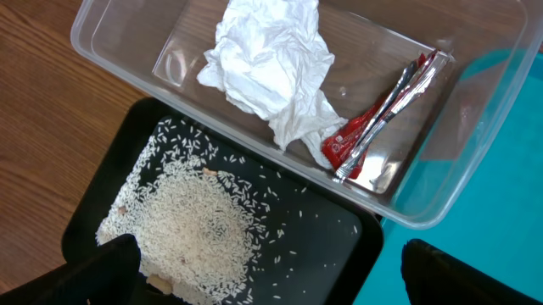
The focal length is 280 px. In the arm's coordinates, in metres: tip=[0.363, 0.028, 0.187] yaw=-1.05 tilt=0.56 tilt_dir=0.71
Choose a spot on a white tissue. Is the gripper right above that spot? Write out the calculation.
White tissue: pixel (270, 58)
Spot straight below the gripper: (292, 204)
Error right in the picture ≈ -0.021 m
Error up in the picture ≈ 0.142 m
Picture right, in the arm's axes = (cos(yaw), sin(yaw)) = (cos(-1.05), sin(-1.05)) = (0.498, -0.867)
Picture up, in the arm's axes = (-sin(yaw), cos(yaw)) = (0.867, 0.498)
Move = error right * picture right + error up * picture up = -0.021 * (0.498, -0.867) + 0.142 * (0.867, 0.498) = (0.113, 0.089) m
Target = tip + move = (0.363, 0.028) + (0.113, 0.089) = (0.476, 0.117) m
Distance to move = sqrt(0.113^2 + 0.089^2) = 0.144 m
Lined up (within 0.02 m)? 0.144 >= 0.02, so no
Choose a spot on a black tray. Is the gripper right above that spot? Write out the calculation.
Black tray: pixel (319, 284)
Spot straight below the gripper: (292, 204)
Error right in the picture ≈ 0.027 m
Error up in the picture ≈ -0.080 m
Picture right, in the arm's axes = (cos(yaw), sin(yaw)) = (cos(-1.05), sin(-1.05)) = (0.498, -0.867)
Picture up, in the arm's axes = (-sin(yaw), cos(yaw)) = (0.867, 0.498)
Move = error right * picture right + error up * picture up = 0.027 * (0.498, -0.867) + (-0.080) * (0.867, 0.498) = (-0.056, -0.063) m
Target = tip + move = (0.363, 0.028) + (-0.056, -0.063) = (0.307, -0.035) m
Distance to move = sqrt((-0.056)^2 + (-0.063)^2) = 0.084 m
Lined up (within 0.02 m)? 0.084 >= 0.02, so no
